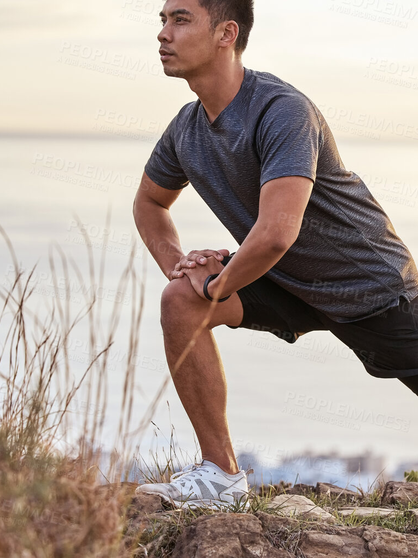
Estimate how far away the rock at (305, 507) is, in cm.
385.4
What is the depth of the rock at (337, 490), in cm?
454.7
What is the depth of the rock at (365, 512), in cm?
407.8
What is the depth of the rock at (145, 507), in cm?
356.1
